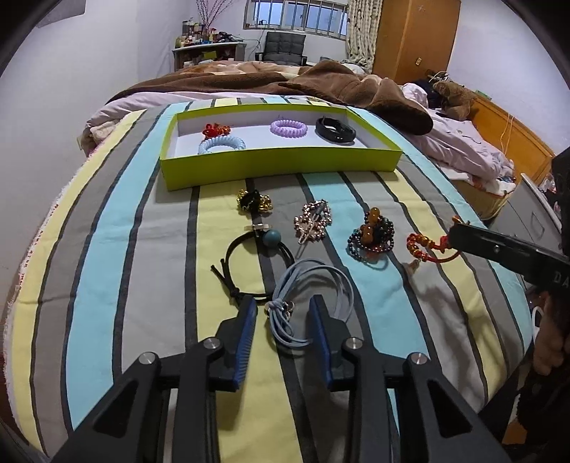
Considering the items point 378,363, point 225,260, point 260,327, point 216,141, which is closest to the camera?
point 378,363

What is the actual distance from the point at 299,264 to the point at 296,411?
0.093 m

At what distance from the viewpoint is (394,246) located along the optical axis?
0.564ft

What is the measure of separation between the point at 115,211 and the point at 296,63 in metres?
2.502

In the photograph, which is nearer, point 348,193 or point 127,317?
point 127,317

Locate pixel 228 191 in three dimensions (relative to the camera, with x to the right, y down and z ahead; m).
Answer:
(-0.048, -0.049, 0.191)

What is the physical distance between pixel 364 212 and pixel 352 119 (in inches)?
8.56

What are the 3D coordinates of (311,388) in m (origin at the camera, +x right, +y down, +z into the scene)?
(0.016, 0.076, 0.099)

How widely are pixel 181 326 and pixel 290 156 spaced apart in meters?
0.171

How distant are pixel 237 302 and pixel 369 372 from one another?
89 millimetres

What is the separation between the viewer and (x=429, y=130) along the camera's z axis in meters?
0.509

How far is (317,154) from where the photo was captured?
20.4 cm

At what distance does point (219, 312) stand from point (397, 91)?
0.806 metres

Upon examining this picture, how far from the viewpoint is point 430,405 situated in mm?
41

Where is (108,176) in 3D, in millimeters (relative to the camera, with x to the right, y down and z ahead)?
(-210, -84, 195)

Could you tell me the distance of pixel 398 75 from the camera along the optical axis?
132.6 centimetres

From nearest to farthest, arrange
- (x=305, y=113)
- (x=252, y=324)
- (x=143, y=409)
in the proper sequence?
(x=143, y=409), (x=252, y=324), (x=305, y=113)

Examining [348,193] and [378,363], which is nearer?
[378,363]

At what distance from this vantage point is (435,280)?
0.500ft

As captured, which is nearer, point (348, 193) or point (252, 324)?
point (252, 324)

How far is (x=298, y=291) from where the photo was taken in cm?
13.6

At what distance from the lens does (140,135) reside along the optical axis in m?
0.264

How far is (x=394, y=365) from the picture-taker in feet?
0.220
